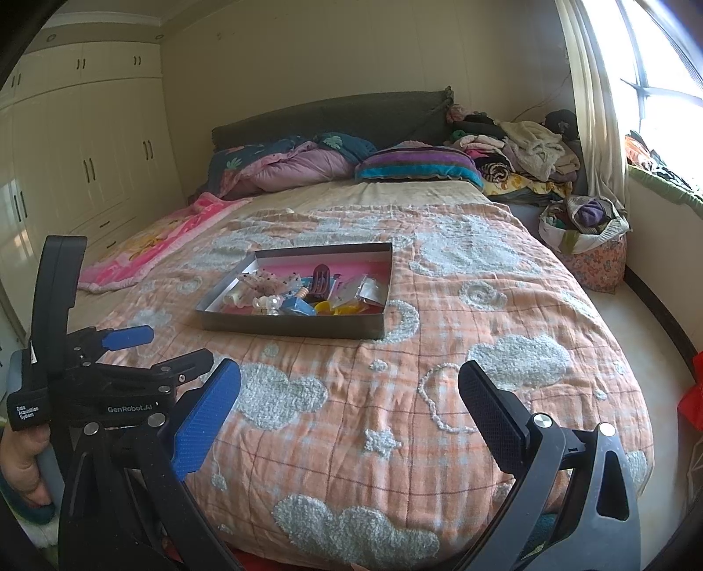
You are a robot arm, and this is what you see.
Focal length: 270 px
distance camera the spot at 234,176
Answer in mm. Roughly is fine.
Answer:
1339 millimetres
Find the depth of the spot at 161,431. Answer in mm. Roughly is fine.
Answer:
61 millimetres
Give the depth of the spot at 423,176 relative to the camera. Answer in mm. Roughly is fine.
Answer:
1184 millimetres
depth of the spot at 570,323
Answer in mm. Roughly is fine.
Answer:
294 millimetres
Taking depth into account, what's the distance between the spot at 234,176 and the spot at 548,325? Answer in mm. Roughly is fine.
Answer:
1551 millimetres
